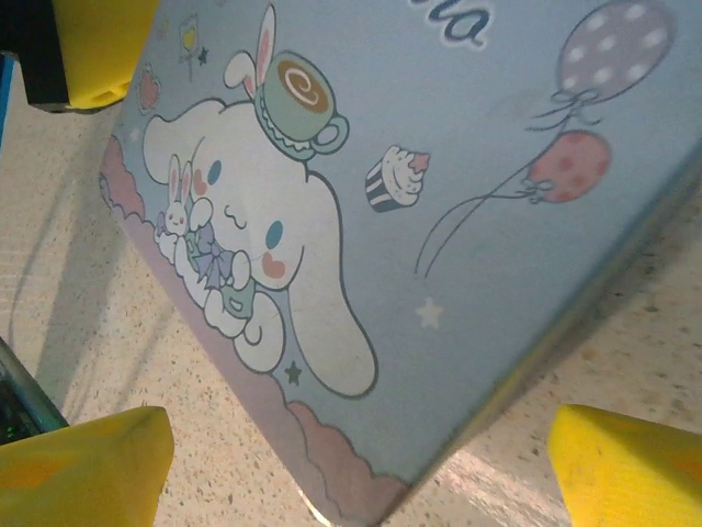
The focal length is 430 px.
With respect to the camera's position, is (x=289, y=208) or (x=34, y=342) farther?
(x=34, y=342)

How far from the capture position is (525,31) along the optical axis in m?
0.079

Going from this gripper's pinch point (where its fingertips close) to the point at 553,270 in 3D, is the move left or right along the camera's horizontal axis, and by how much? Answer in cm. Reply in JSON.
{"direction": "right", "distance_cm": 3.4}

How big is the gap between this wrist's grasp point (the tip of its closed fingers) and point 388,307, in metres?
0.027

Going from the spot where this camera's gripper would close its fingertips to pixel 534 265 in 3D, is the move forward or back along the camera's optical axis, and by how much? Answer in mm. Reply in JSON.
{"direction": "back", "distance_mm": 17}

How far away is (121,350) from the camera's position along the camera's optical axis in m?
0.312

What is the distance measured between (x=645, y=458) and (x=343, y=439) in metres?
0.059

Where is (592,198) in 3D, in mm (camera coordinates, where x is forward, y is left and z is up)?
(71, -40, 12)

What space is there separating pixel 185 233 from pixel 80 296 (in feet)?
0.913

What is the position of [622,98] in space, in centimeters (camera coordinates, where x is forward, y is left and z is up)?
(6.9, -4.4, 2.8)

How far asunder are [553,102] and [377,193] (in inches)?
1.53

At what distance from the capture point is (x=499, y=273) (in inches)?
3.15

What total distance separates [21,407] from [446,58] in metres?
0.496

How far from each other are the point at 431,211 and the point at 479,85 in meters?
0.026

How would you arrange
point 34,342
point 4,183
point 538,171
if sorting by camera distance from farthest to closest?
point 4,183 → point 34,342 → point 538,171

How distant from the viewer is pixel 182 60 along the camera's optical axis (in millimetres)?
147

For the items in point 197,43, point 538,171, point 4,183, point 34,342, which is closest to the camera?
point 538,171

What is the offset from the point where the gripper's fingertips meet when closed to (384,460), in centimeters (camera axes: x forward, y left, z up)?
(0.0, -0.6, -0.7)

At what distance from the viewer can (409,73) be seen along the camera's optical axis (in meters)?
0.093

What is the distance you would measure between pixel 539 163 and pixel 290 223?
62 millimetres

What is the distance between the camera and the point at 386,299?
0.310 ft

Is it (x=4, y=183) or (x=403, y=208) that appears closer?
(x=403, y=208)

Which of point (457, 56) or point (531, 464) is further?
point (531, 464)

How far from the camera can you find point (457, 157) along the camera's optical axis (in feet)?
0.281

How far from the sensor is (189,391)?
10.25 inches

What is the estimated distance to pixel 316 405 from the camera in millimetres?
105

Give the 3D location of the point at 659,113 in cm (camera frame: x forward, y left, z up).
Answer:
(6.6, -4.8, 2.4)
